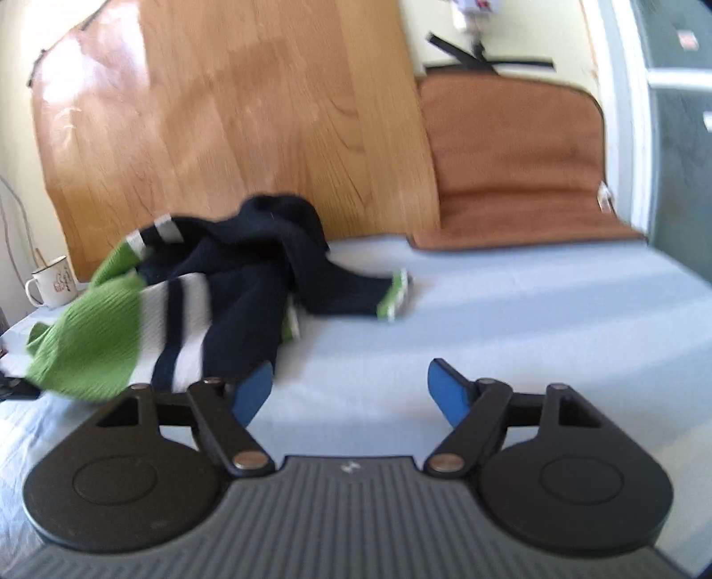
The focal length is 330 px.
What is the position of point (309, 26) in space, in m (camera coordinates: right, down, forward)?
(-0.061, -0.411, 0.406)

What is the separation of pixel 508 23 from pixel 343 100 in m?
0.337

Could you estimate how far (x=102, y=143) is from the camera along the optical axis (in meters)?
0.482

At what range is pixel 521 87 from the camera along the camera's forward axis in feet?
1.403

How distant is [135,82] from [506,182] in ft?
2.220

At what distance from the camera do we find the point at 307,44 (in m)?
0.421

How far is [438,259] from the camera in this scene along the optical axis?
0.381 metres

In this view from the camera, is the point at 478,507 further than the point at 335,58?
No

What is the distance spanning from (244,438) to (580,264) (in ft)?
1.285

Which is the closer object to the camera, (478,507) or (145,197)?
(478,507)

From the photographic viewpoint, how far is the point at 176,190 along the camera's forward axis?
532mm

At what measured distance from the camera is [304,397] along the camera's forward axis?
0.723 feet

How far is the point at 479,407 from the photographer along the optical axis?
0.250 feet

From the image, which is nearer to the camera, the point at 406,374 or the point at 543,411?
the point at 543,411

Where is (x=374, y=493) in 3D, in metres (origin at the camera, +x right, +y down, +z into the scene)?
(0.004, 0.035, 0.048)

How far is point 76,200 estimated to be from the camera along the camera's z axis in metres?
0.535

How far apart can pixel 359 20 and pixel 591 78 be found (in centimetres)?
41.9
